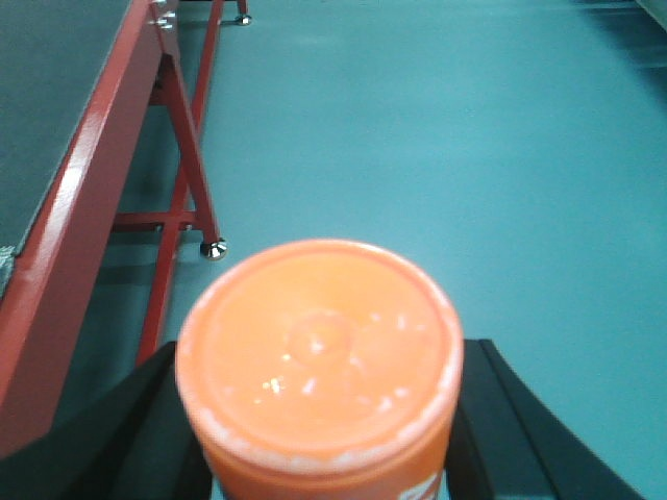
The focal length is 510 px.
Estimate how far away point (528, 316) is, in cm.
132.0
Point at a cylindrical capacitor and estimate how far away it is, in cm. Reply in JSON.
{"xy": [320, 355], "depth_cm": 9.7}
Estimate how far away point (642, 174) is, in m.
1.68
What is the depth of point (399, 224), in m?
1.54
